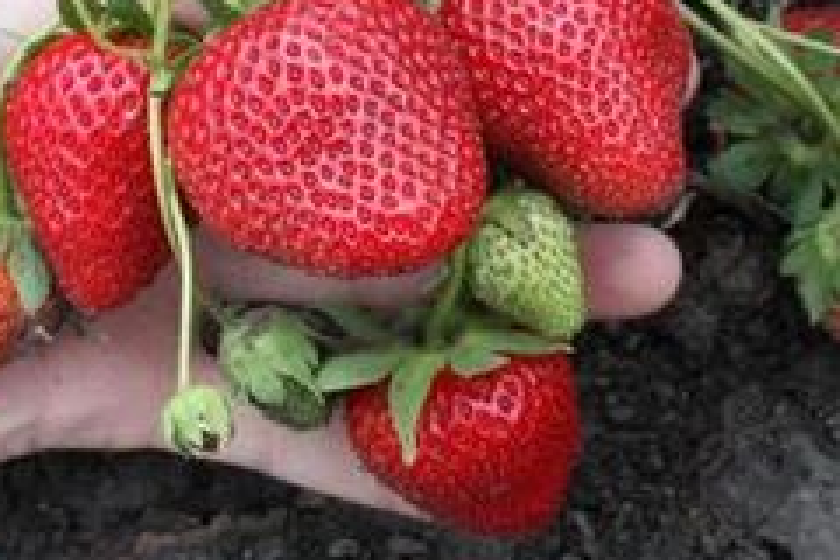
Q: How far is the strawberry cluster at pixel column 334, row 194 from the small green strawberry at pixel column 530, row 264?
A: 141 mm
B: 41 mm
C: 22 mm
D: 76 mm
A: B
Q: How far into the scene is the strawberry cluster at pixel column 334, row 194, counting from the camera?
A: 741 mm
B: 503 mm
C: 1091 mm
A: B
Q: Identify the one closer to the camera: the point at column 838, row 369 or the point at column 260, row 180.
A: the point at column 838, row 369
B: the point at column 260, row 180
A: B
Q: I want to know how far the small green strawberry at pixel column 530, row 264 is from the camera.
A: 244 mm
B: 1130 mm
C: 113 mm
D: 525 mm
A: D
